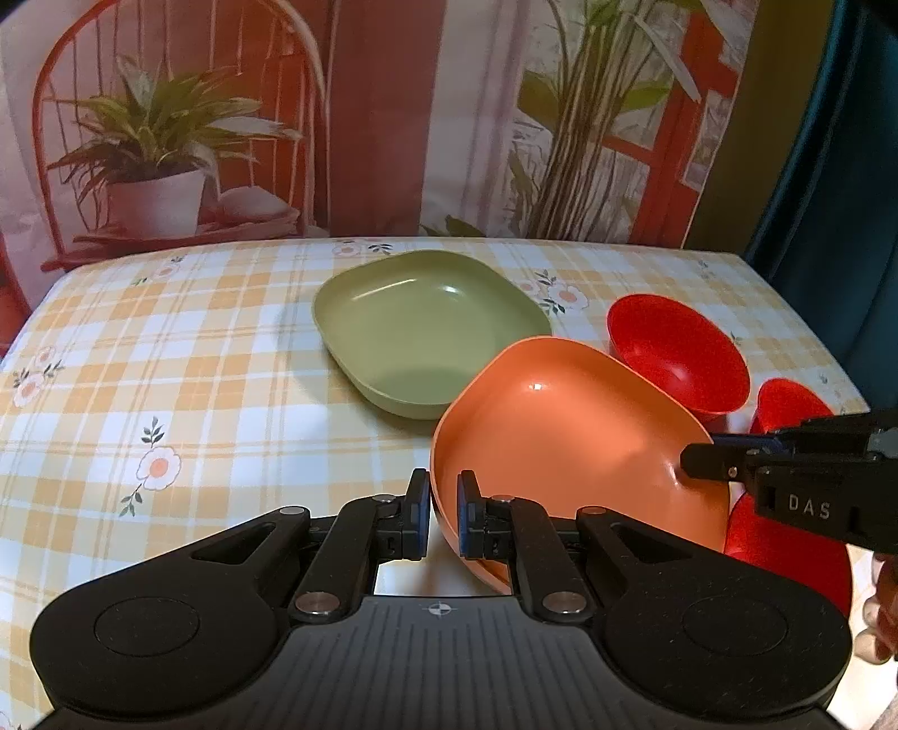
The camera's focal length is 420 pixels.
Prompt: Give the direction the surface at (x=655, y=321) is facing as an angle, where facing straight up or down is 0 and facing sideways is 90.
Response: 61 degrees

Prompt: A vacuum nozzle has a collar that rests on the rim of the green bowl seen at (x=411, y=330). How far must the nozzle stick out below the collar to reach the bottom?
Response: 1 inch

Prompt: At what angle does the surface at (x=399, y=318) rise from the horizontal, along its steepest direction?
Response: 10 degrees

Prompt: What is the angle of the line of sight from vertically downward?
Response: 45 degrees

